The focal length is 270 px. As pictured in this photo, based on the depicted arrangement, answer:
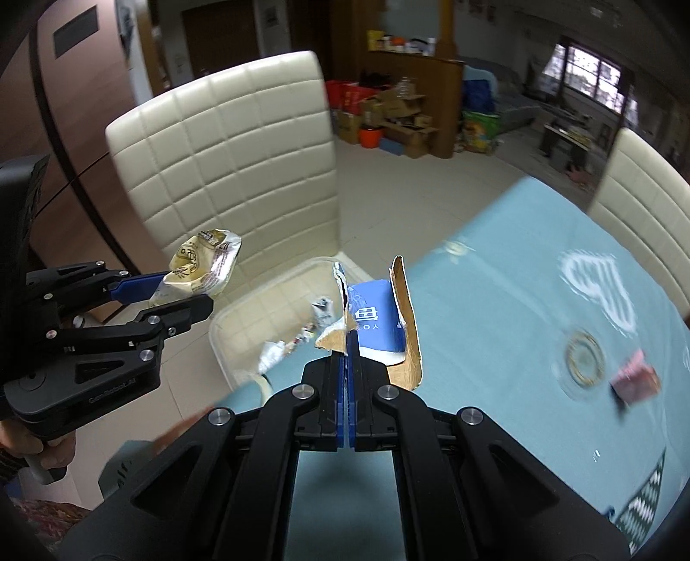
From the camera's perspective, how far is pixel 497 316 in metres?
0.228

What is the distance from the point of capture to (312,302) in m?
0.541

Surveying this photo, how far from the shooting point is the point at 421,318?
23.4 cm

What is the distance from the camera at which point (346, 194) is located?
1.674m

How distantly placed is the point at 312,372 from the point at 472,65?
13.629 feet

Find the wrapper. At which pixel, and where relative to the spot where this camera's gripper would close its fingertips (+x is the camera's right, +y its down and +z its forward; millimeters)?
(202, 263), offset (-94, -45, 29)

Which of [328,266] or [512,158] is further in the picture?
[512,158]

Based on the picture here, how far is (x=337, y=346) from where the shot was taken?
11.6cm

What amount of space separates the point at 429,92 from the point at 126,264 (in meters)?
2.350

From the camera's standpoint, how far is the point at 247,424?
2.77 inches

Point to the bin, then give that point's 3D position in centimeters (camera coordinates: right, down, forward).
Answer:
(233, 319), at (-19.6, 7.5, 43.8)

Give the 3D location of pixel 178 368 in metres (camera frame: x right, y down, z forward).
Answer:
(-0.733, 0.406, 0.962)

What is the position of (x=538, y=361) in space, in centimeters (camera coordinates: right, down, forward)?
(18.4, 8.0, 19.3)

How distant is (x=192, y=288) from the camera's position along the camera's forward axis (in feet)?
0.470

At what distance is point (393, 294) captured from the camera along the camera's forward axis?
14.7cm

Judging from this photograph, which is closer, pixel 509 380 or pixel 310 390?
pixel 310 390

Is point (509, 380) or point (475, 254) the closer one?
point (509, 380)

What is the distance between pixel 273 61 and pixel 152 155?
25.4cm

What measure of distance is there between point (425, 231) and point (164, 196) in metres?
1.311
